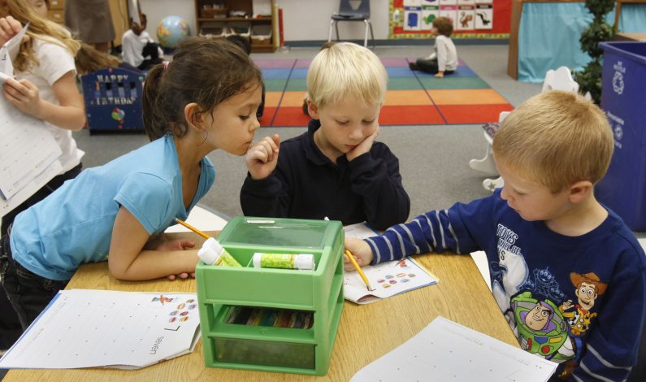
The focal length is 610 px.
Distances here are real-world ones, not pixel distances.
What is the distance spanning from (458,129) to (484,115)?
442 millimetres

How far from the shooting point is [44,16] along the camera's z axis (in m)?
2.13

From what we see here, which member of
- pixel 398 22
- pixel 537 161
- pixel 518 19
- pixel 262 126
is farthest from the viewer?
pixel 398 22

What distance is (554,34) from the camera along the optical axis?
19.4ft

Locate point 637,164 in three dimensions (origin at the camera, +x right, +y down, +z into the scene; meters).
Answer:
(1.43, -0.12, 2.75)

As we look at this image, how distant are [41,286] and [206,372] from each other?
2.04 feet

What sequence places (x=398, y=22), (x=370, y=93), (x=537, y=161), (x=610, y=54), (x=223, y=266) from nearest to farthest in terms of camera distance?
(x=223, y=266), (x=537, y=161), (x=370, y=93), (x=610, y=54), (x=398, y=22)

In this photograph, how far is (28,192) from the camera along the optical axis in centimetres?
164

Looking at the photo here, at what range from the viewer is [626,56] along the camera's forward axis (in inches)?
108

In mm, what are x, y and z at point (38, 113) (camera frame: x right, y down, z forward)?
(-828, -226, 1763)

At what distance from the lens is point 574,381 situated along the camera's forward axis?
1.23 meters

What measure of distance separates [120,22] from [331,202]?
22.3 ft

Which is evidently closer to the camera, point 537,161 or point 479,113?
point 537,161

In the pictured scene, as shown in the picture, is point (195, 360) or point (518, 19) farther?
point (518, 19)

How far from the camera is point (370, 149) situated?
1.60 metres

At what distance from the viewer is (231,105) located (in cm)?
133

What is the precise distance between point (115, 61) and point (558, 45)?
4.33m

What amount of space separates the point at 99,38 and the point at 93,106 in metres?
1.72

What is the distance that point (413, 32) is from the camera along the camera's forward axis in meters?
8.20

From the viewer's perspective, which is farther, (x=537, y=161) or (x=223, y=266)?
(x=537, y=161)

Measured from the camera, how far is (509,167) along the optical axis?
3.86 feet

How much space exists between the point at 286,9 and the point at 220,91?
7.19 m

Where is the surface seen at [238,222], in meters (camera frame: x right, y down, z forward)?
(-0.15, 0.06, 1.08)
